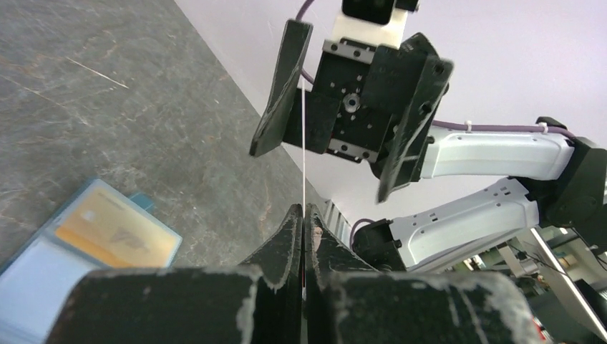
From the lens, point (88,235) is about 0.241 m away.
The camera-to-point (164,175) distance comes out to 0.365 m.
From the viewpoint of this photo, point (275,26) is 0.701 m away.
